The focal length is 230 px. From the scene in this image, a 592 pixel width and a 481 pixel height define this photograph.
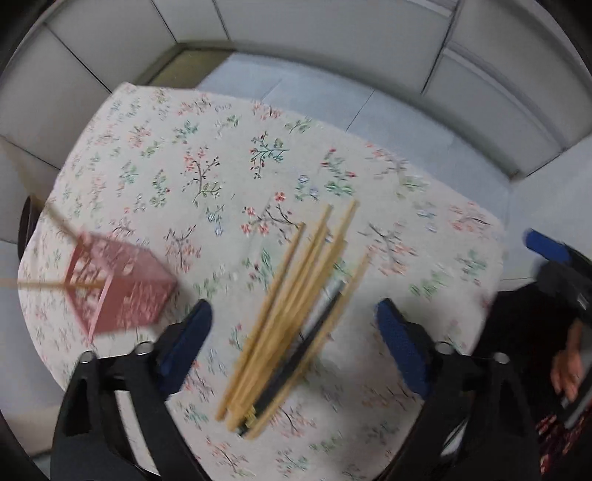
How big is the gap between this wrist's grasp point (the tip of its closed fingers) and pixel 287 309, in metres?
0.073

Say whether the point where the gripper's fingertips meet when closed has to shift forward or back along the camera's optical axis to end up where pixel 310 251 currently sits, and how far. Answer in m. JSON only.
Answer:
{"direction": "forward", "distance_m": 0.076}

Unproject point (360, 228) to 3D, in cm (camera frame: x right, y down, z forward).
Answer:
(5.9, -1.3, 20.5)

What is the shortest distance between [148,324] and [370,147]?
0.309 m

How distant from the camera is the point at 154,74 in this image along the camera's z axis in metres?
0.710

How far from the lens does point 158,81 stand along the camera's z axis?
716 millimetres

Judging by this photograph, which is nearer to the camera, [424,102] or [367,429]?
[367,429]

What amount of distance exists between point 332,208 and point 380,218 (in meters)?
0.046

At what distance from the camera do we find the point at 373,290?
0.195m

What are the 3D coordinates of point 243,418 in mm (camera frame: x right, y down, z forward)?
(-56, 185, 181)

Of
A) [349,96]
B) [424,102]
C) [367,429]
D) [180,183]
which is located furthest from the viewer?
[349,96]

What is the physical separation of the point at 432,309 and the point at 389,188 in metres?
0.125

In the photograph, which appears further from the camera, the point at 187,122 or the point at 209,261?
the point at 187,122

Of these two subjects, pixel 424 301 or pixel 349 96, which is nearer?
pixel 424 301

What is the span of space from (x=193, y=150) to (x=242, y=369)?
25.1 centimetres

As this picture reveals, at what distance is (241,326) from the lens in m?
0.203

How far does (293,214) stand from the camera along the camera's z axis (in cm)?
21.4

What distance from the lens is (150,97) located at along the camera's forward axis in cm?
27.6

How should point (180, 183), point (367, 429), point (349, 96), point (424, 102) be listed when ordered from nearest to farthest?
1. point (367, 429)
2. point (180, 183)
3. point (424, 102)
4. point (349, 96)

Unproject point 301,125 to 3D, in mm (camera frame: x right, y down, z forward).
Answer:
(6, -129, 230)

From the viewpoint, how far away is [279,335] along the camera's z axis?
0.640 feet

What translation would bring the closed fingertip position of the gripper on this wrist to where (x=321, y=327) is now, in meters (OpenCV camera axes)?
(0.023, 0.042, 0.063)

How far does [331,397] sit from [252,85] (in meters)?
0.840

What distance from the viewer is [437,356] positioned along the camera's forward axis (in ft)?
0.199

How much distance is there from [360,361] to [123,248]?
25.3 cm

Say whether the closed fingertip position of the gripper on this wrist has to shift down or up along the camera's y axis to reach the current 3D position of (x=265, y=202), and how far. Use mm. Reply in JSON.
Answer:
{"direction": "up", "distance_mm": 73}

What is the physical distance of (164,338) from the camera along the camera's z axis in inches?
3.11
